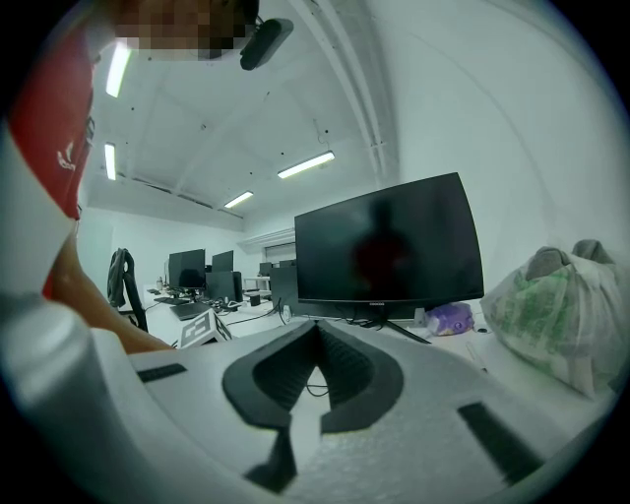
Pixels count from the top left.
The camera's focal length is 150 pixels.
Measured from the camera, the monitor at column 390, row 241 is 42 cm away.
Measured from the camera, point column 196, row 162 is 257 cm away.
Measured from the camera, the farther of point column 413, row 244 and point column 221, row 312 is point column 221, row 312.
